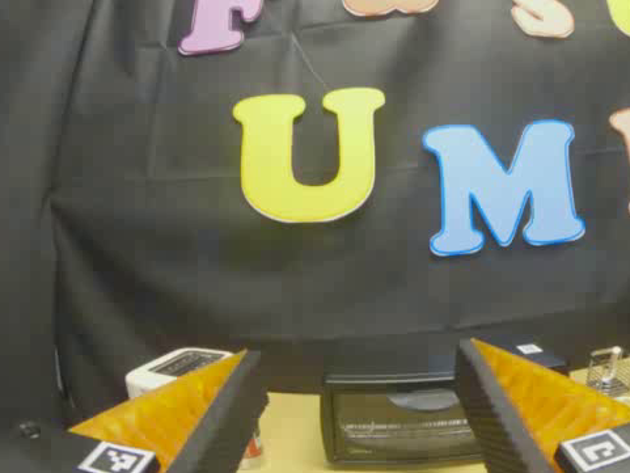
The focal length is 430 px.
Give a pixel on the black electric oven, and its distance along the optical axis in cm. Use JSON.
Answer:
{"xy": [397, 425], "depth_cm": 56.6}

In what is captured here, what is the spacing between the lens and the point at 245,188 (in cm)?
93.0

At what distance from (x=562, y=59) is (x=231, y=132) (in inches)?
35.38

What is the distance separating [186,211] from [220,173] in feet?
0.421

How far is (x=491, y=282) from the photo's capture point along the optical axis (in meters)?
0.854

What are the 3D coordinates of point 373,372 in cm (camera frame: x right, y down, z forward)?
(8.3, 23.5, 59.8)

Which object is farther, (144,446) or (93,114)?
(93,114)

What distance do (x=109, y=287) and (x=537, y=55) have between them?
1284 millimetres

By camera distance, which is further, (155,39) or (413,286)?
(155,39)

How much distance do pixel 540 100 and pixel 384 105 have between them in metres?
0.400

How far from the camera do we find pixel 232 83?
3.247 feet

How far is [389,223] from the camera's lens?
0.893 m

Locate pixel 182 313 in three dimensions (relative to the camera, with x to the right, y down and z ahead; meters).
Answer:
(-0.306, 0.213, 0.934)

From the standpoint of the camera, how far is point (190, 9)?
41.68 inches

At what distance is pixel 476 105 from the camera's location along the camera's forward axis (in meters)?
0.896

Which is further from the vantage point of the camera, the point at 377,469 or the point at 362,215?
the point at 362,215

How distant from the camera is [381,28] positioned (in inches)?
37.81

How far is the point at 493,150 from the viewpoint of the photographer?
2.885 ft
